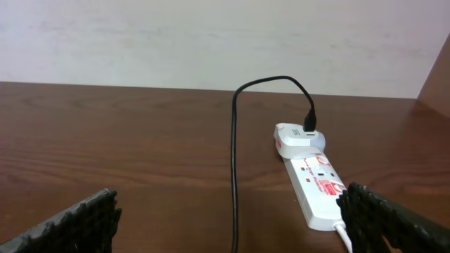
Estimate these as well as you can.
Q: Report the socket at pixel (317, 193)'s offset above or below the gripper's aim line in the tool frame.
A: 0.126 metres down.
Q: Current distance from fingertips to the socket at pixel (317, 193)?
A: Approx. 0.232 metres.
